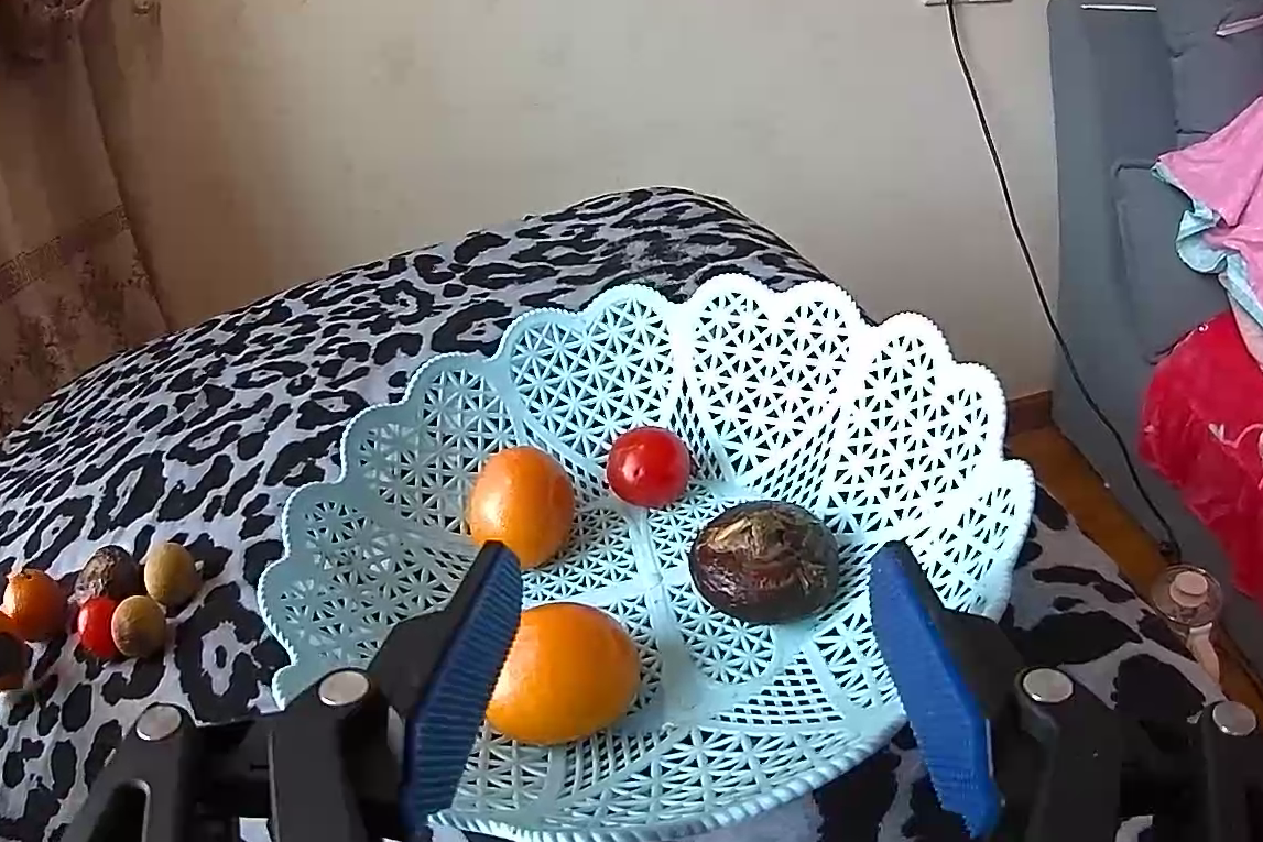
How wide is the dark brown fruit at column 766, row 558 from the gripper's point of view? [inches]
1.7

Estimate the real-world distance between the dark brown fruit at column 766, row 558 and the light blue lattice basket at column 792, row 400. [inches]
3.2

Grasp planning: width of the red tomato at column 651, row 463? [inches]
1.1

Which is further into the scene, the light blue lattice basket or the smaller orange at column 572, row 673?
light blue lattice basket

When you look at this photo, can you tell me which of the two, the dark brown fruit at column 766, row 558 or the red tomato at column 651, row 463, is positioned farther away from the camera that took it?
red tomato

